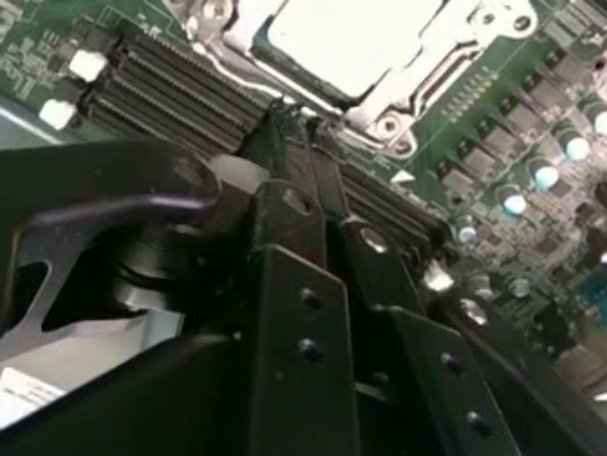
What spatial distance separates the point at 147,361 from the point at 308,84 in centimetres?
16.8

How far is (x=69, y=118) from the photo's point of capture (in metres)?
0.22

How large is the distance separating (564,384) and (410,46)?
0.14 m

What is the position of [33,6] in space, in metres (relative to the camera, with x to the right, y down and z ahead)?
(-0.085, -0.070, 0.216)

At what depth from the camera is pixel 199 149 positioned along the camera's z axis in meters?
0.25

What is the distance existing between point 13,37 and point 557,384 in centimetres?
19.0

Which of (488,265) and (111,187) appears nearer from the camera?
(111,187)

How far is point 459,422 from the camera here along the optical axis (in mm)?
84

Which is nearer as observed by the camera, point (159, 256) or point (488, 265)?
point (159, 256)

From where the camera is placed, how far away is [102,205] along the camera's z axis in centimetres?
9.2

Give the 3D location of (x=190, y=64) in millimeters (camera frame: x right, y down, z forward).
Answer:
(-37, -53, 228)

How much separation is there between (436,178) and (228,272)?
163mm

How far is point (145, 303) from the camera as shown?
0.350ft

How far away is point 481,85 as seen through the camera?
0.792 feet

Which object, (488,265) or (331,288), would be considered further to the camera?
(488,265)

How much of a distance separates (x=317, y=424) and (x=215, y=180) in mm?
50

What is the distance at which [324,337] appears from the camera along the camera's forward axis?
0.09 metres

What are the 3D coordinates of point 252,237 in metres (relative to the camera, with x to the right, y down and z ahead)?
(-0.008, 0.001, 0.107)

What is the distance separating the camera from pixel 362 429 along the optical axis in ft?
0.29

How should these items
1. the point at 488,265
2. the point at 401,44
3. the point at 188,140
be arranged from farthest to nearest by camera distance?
the point at 488,265 → the point at 188,140 → the point at 401,44

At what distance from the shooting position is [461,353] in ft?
0.33

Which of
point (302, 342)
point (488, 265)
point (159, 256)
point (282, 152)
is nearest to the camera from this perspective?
point (302, 342)

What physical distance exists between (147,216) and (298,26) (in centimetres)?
13.3
